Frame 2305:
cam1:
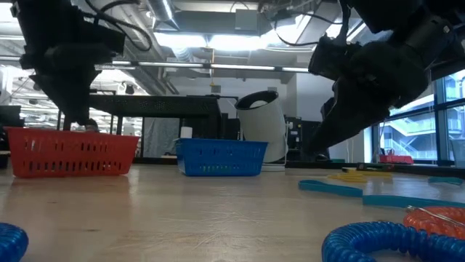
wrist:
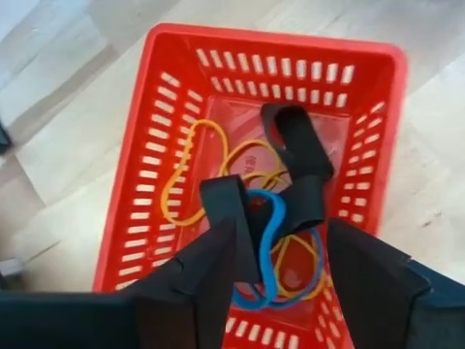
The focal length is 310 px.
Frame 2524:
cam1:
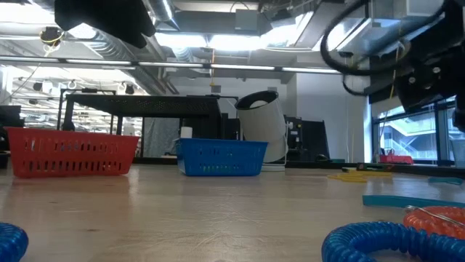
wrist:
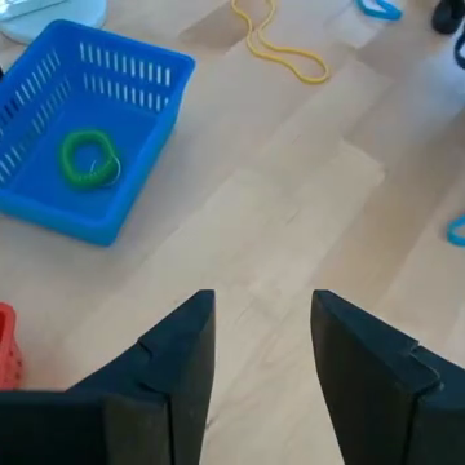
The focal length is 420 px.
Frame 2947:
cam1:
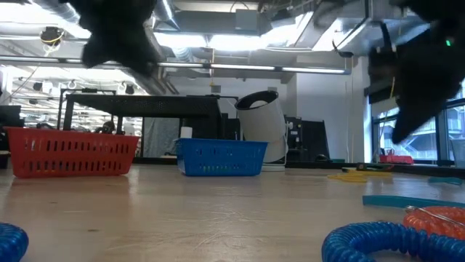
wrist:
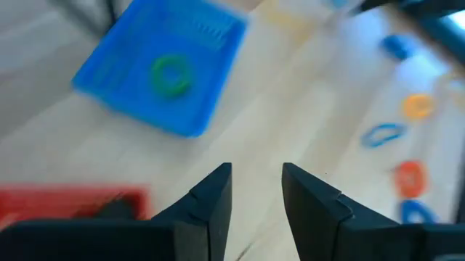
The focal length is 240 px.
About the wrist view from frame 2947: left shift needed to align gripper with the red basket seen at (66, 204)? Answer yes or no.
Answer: Yes
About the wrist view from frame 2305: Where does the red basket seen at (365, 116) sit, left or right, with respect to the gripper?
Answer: right
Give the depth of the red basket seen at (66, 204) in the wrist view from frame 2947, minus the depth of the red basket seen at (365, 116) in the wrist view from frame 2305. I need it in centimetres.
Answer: 3.0
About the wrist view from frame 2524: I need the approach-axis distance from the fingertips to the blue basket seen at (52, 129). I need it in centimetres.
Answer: 23.9
